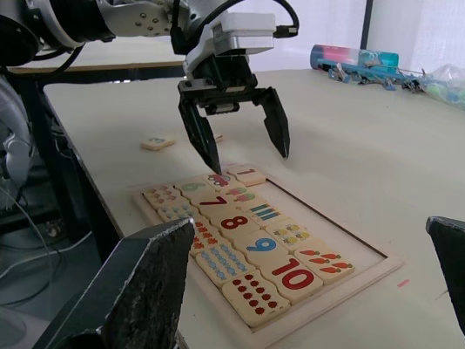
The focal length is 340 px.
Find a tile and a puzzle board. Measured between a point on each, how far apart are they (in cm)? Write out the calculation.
Tile: pixel (254, 297), depth ~ 20.5 cm
Puzzle board: pixel (266, 249), depth ~ 24.5 cm
Difference in the image plane ~ 2.5 cm
Depth difference = 24.5 - 20.5 = 4.0 cm
Total distance = sqrt(difference in the image plane**2 + depth difference**2) = sqrt(2.5**2 + 4.0**2) = 4.7 cm
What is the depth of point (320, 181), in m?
0.354
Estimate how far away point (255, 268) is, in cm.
22.7
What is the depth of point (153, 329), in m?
0.072
